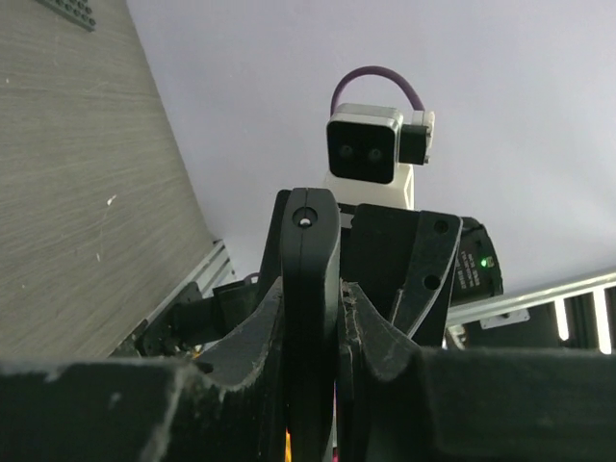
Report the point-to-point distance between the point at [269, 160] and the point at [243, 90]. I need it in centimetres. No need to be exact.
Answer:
Around 14 centimetres.
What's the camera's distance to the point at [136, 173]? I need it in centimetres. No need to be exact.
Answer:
61 centimetres or so.
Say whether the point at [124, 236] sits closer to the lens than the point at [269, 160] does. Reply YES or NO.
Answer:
YES
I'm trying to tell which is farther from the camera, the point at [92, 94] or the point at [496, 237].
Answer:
Probably the point at [496, 237].
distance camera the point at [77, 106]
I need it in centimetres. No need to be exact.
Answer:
It's roughly 51 centimetres from the lens.
